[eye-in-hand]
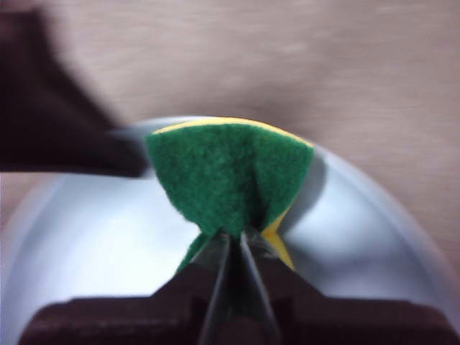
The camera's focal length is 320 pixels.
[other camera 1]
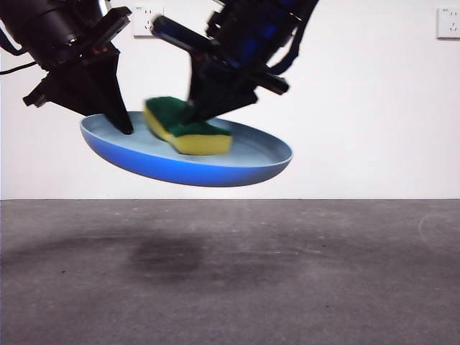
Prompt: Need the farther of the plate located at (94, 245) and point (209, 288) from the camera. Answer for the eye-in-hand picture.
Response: I'd go with the plate located at (94, 245).

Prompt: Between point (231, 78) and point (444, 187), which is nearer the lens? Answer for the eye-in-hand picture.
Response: Point (444, 187) is closest.

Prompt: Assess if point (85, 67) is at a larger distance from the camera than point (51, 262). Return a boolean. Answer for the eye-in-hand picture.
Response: true

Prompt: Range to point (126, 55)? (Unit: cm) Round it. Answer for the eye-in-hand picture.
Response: I'd say 42 cm.

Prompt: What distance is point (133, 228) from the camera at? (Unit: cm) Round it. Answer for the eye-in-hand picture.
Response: I'd estimate 24 cm.

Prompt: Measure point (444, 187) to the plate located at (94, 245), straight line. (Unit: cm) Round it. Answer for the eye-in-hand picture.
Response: They're about 29 cm apart.

